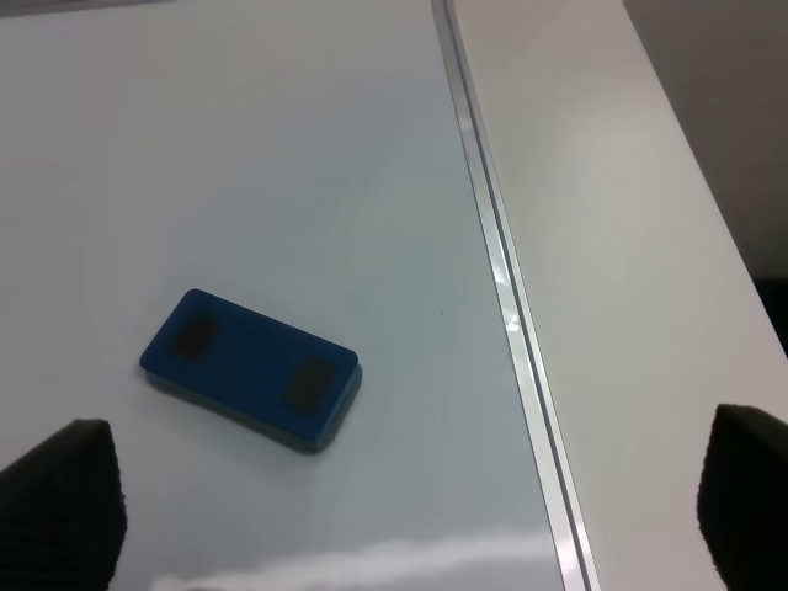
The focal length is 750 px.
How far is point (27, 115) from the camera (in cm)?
53.1
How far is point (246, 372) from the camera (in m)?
0.399
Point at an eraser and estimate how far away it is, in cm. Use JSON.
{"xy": [251, 369], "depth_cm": 40.0}
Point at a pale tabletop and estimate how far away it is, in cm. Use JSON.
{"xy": [616, 246], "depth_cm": 49.1}
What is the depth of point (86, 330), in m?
0.441
